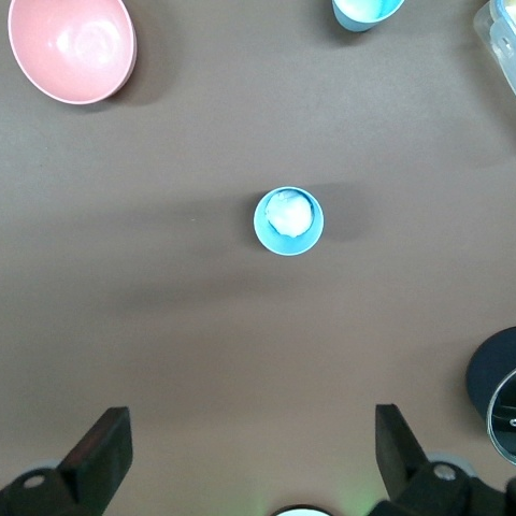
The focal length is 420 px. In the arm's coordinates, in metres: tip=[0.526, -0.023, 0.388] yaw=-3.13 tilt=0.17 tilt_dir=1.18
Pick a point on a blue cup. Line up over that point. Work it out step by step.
Blue cup: pixel (287, 246)
Where the gripper would land: (290, 227)
Offset right in the picture ≈ -0.003 m
Offset up in the picture ≈ -0.022 m
Picture right, in the arm's axes = (cos(yaw), sin(yaw)) = (cos(-3.13), sin(-3.13)) = (-1.000, -0.012)
Picture up, in the arm's axes = (-sin(yaw), cos(yaw)) = (0.012, -1.000)
Move = offset right * picture right + offset up * picture up = -0.003 * (-1.000, -0.012) + (-0.022) * (0.012, -1.000) = (0.003, 0.022) m
New position = tip + move = (0.526, -0.023) + (0.003, 0.022) = (0.529, -0.001) m
Length of the move = sqrt(0.003^2 + 0.022^2) = 0.022 m
Lined up before moving (within 0.02 m)? 0.022 >= 0.02, so no
